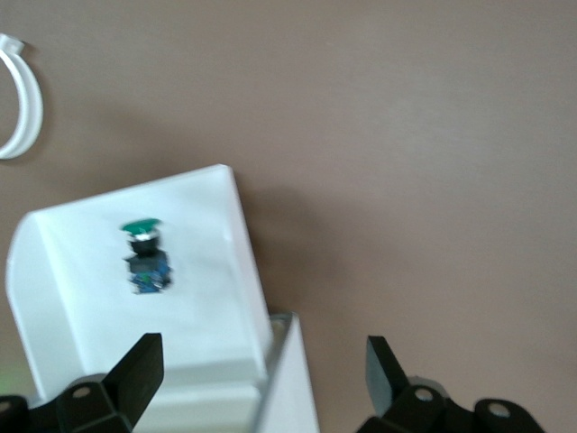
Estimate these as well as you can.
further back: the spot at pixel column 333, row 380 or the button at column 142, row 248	The spot at pixel column 333, row 380.
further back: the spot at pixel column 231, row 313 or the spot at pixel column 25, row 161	The spot at pixel column 25, row 161.
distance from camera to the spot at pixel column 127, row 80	17.6 inches.
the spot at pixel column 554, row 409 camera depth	17.2 inches.
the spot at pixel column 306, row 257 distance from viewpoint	17.8 inches.
